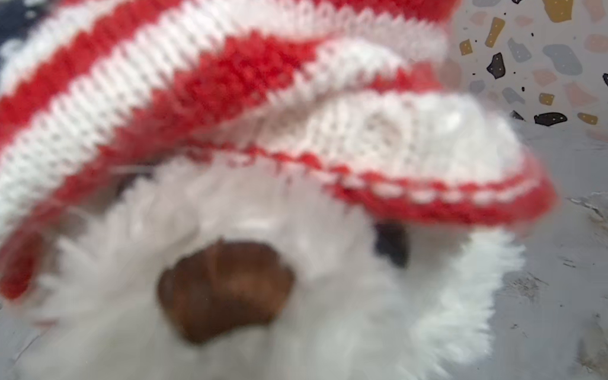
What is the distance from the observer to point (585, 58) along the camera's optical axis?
26.83 inches

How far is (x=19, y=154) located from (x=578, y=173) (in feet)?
2.144

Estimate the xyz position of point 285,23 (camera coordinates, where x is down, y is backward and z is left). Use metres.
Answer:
(-0.022, -0.055, 0.003)

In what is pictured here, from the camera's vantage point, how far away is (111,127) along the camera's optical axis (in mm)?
47

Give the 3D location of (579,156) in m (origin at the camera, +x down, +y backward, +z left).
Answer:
(-0.046, -0.611, -0.352)

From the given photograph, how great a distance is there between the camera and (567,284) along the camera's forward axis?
451mm

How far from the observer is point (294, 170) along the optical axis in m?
0.054

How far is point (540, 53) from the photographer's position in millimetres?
720

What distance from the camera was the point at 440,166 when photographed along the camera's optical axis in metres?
0.057

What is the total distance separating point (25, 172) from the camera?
0.046 m

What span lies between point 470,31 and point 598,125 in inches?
9.45

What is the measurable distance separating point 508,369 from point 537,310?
71 millimetres

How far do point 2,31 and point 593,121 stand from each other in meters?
0.814

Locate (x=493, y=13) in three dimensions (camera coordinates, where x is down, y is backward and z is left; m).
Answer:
(-0.287, -0.746, -0.317)

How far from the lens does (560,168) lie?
1.957 feet

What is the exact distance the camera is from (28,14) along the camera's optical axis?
53 mm

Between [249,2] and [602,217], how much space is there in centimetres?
57.0

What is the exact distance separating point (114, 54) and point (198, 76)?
12 mm
